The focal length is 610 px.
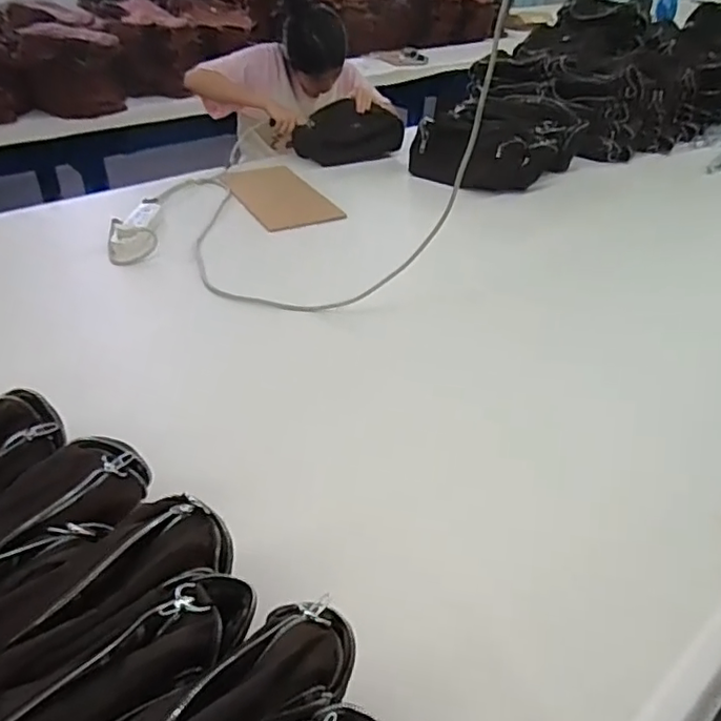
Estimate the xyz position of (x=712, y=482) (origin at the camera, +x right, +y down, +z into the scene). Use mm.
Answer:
(440, 153, 765)

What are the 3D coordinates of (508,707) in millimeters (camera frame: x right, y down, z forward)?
(139, 327, 575)

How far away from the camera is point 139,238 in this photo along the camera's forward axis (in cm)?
125.6

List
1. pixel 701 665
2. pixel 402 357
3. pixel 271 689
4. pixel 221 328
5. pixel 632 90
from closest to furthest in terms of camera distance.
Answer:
pixel 271 689 < pixel 701 665 < pixel 402 357 < pixel 221 328 < pixel 632 90

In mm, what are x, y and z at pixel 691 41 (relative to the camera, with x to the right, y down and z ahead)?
(1233, -1190, 2276)

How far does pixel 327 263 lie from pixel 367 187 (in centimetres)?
53.7

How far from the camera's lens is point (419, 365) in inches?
39.53

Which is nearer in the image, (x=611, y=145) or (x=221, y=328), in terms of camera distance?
(x=221, y=328)

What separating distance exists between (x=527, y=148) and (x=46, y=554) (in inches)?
57.58

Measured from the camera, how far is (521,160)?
157.3 centimetres

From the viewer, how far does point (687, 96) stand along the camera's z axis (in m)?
2.04

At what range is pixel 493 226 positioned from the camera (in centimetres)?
137.3

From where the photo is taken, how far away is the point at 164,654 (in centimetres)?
41.2

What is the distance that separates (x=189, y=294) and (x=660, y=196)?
1330 millimetres

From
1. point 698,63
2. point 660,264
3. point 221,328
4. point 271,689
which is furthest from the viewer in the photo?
point 698,63

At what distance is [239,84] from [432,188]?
666 millimetres

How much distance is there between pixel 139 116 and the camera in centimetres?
263.9

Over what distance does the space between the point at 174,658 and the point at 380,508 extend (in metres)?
0.48

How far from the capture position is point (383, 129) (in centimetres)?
181.0

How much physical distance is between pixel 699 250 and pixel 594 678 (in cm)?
115.6

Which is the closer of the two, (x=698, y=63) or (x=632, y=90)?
(x=632, y=90)

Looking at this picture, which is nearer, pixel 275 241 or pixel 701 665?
pixel 701 665

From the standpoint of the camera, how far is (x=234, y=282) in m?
1.18
